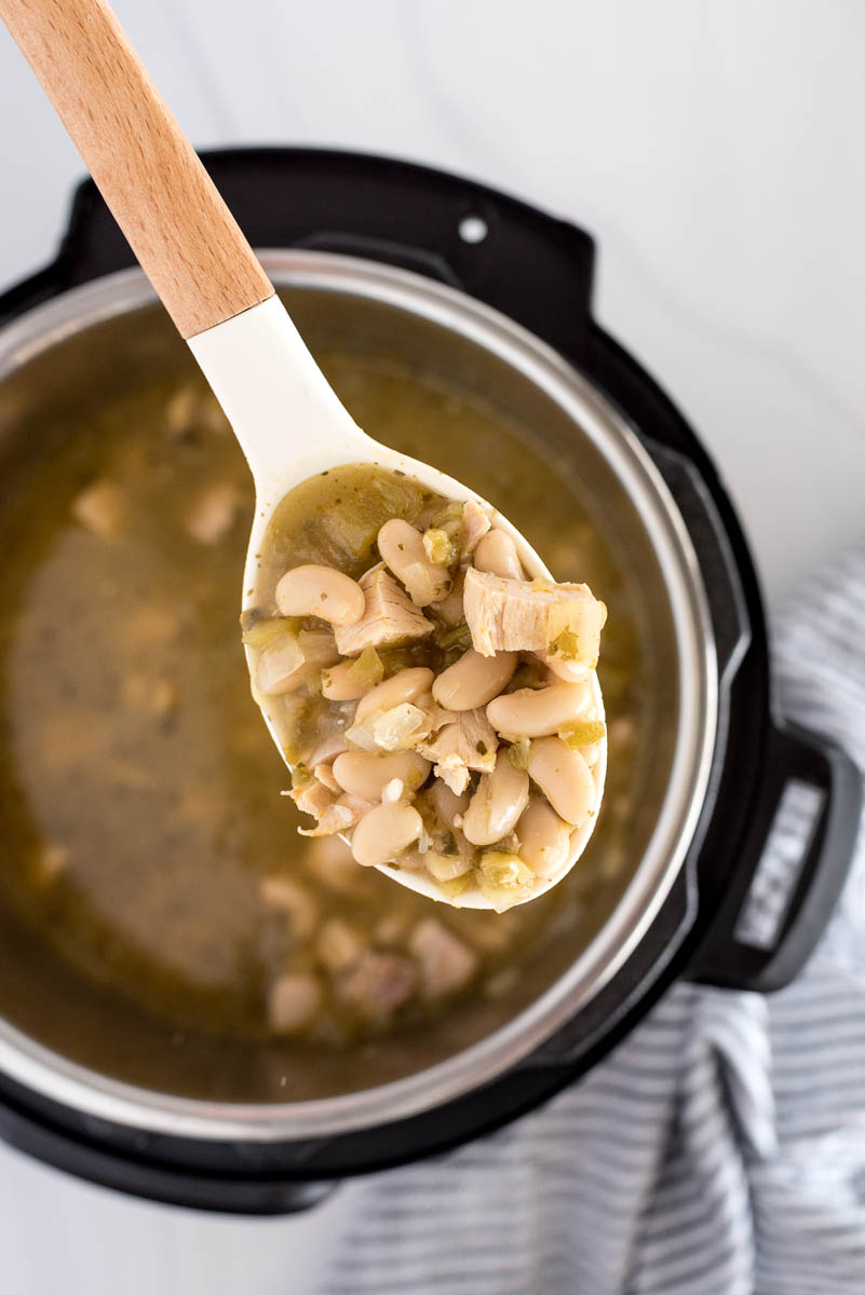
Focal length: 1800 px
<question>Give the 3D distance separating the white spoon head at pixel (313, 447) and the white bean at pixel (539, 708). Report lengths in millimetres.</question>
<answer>67 mm.</answer>
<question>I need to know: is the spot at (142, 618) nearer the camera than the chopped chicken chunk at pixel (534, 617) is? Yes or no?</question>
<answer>No.</answer>
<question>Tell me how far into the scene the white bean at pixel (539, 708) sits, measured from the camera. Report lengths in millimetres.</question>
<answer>312 mm.</answer>
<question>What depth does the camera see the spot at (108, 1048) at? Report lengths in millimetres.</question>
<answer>415 mm.</answer>
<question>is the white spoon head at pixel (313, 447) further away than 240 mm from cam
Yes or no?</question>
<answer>Yes.</answer>
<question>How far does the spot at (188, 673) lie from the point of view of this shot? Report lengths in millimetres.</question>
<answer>422 mm.</answer>
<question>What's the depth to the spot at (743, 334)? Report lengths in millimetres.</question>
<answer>435 mm.</answer>
